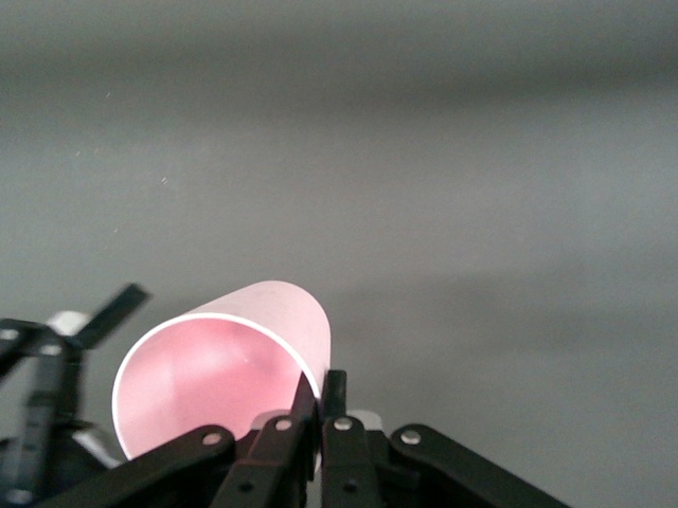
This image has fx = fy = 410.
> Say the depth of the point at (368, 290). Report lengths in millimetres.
Roughly 454 mm from the viewpoint.
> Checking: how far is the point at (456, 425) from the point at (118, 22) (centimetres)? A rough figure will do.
About 58 cm, straight-line.
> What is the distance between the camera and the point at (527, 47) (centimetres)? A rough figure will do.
It's about 41 cm away.
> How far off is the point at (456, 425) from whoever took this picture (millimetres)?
The depth is 471 mm.
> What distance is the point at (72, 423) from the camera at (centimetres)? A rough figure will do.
I'd estimate 26 cm.
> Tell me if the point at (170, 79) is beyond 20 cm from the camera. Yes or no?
yes
